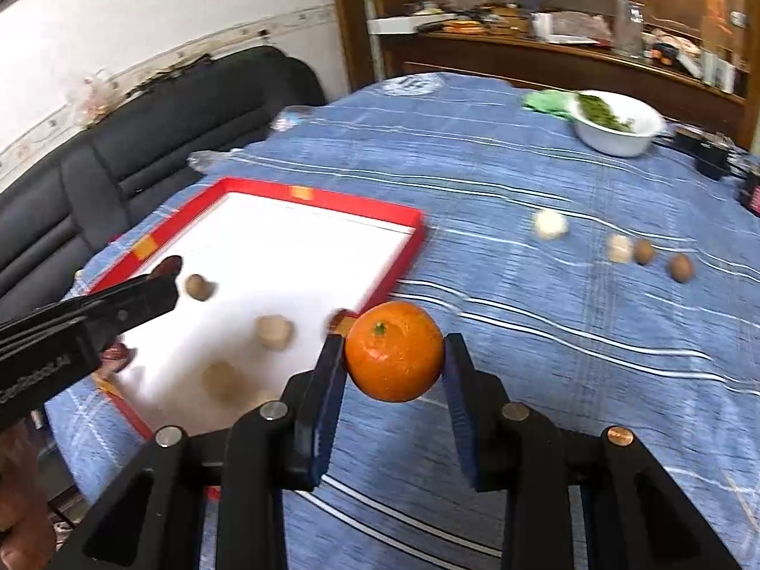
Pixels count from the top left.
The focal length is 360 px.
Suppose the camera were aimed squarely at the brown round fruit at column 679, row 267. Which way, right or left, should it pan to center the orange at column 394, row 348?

left

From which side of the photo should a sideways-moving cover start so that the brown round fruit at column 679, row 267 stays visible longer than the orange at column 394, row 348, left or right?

left

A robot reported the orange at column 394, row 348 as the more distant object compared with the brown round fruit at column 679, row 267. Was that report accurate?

no

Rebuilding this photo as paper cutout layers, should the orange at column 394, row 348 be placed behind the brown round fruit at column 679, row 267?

no

